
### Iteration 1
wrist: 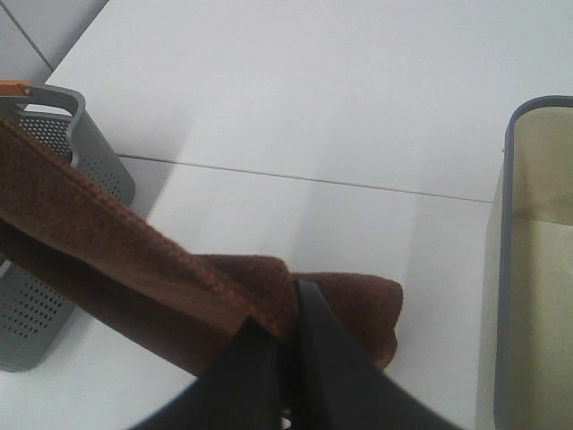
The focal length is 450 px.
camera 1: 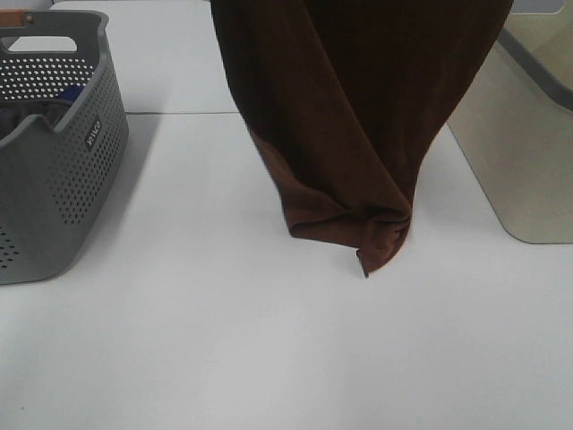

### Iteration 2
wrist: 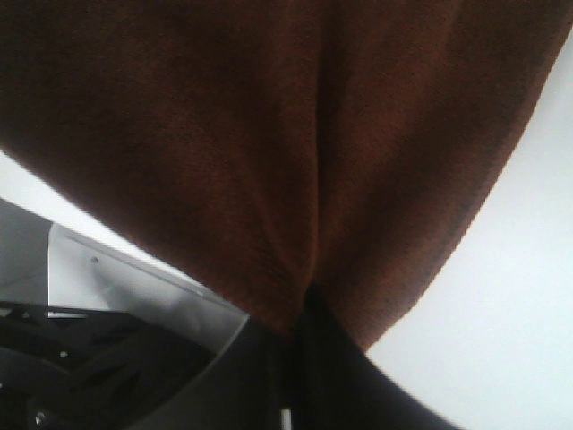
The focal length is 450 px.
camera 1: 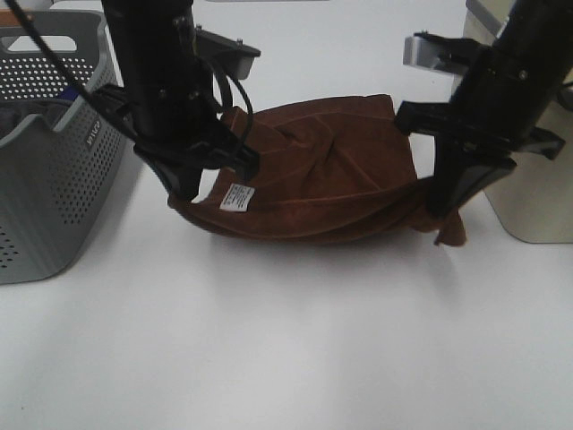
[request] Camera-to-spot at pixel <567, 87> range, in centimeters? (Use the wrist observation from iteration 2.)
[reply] 20.5 centimeters
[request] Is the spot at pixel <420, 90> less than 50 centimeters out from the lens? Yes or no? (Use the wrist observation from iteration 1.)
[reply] no
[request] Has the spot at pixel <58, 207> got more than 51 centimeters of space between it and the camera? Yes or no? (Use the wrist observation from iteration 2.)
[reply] no
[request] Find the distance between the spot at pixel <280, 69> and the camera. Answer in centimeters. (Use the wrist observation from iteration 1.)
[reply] 85.3 centimeters
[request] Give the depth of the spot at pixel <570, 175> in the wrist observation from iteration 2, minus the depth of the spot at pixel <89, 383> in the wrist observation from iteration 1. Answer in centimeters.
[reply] -36.0 centimeters
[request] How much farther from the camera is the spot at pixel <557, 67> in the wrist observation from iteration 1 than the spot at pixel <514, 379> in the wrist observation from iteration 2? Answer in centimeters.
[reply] 47.4 centimeters
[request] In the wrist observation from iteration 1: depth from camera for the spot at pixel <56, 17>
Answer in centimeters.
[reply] 95.8 centimeters
